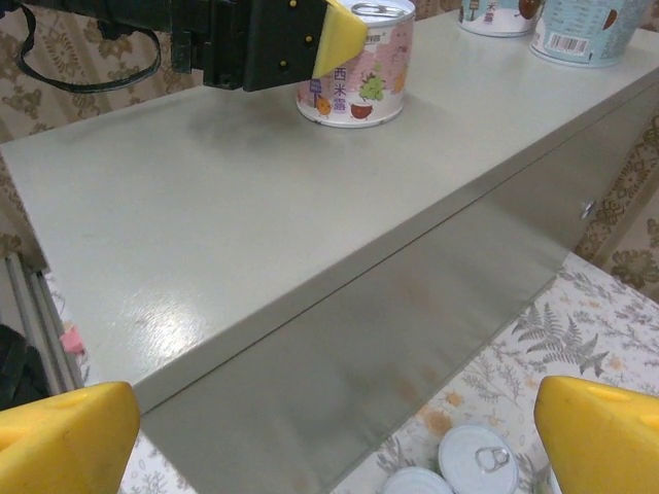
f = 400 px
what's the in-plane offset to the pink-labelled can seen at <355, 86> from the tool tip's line 1.4 cm right, 5.7 cm up.
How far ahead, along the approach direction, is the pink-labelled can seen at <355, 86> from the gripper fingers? ~18.5 cm.
